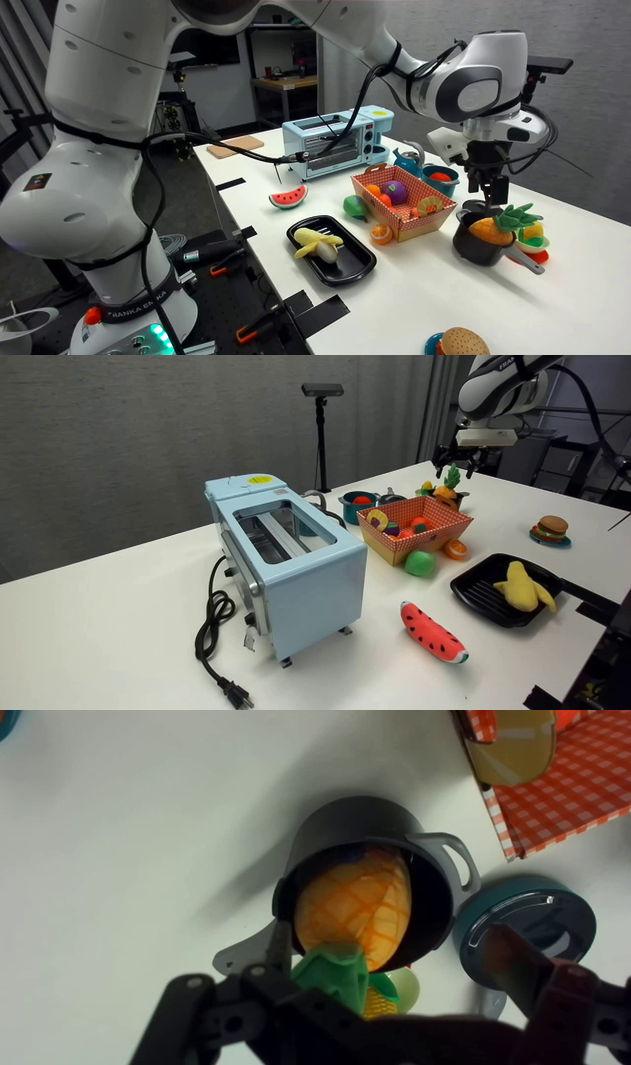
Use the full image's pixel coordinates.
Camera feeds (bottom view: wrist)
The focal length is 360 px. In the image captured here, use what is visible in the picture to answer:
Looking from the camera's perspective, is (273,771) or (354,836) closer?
(354,836)

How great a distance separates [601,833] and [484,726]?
0.215 m

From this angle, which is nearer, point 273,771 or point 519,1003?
point 519,1003

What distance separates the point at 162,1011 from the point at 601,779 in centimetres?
24.7

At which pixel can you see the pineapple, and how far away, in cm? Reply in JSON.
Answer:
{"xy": [352, 907], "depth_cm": 22.2}

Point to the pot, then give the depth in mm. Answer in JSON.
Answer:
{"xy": [355, 821], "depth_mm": 222}

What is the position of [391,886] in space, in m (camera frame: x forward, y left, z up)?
(0.227, -0.047, 0.001)

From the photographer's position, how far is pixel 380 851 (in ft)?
0.800

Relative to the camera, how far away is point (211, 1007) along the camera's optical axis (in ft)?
0.344

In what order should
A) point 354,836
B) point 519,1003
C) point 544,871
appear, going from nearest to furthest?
point 519,1003 → point 354,836 → point 544,871

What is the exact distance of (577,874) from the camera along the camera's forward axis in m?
0.318

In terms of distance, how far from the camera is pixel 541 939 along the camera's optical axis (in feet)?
1.019

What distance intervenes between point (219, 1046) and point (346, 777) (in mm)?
218

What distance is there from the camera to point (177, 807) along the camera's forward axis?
0.944 feet

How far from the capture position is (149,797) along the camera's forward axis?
0.284 metres

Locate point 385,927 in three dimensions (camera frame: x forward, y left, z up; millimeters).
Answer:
(220, -42, -23)

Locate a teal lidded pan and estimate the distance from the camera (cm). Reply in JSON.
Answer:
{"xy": [525, 927], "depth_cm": 30.5}

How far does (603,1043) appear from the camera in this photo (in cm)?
11.4

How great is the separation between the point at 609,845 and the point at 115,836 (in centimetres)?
41.2

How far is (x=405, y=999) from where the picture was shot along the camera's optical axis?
32.9 cm
